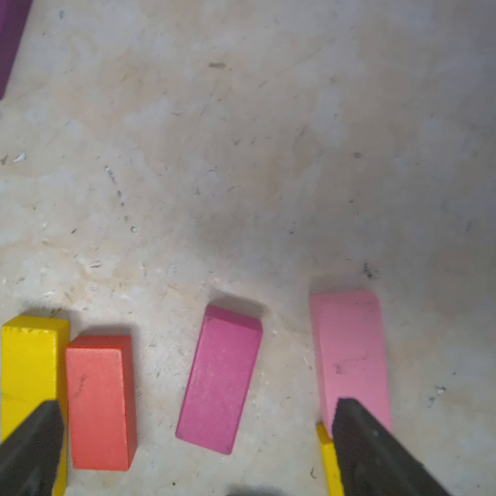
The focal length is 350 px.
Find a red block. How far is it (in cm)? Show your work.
Pixel: (99, 402)
Edges: (68, 404), (134, 401)
Apparent size = sqrt((134 - 68)^2 + (404 - 401)^2) = 66 px
Actual size ≈ 3.2 cm
Depth = focal length * actual size / apparent size = 350 * 3.2 / 66 = 17.0 cm
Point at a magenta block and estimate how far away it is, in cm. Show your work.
Pixel: (219, 378)
Edges: (192, 366), (250, 381)
Apparent size = sqrt((250 - 192)^2 + (381 - 366)^2) = 60 px
Actual size ≈ 2.8 cm
Depth = focal length * actual size / apparent size = 350 * 2.8 / 60 = 16.3 cm
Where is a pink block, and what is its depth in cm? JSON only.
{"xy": [349, 352], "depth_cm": 15.4}
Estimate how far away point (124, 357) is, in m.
0.17
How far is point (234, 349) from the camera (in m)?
0.16
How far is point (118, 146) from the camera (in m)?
0.17
